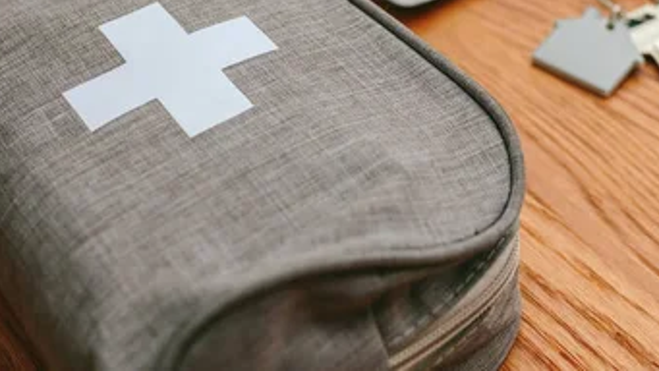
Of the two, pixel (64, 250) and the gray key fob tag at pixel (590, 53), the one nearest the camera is pixel (64, 250).
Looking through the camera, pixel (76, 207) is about 44.2 cm away.
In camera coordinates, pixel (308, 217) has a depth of 43.6 cm.
